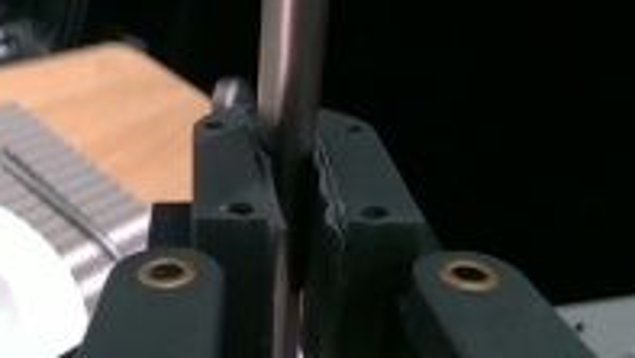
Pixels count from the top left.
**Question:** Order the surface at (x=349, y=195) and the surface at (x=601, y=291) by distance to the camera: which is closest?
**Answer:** surface at (x=349, y=195)

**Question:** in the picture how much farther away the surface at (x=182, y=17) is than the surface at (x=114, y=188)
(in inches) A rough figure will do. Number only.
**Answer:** 42

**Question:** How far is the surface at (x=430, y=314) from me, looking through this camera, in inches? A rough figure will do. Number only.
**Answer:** 3

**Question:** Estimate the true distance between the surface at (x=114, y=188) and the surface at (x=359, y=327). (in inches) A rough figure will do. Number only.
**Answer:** 17

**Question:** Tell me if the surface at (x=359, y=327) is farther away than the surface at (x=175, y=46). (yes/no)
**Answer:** no

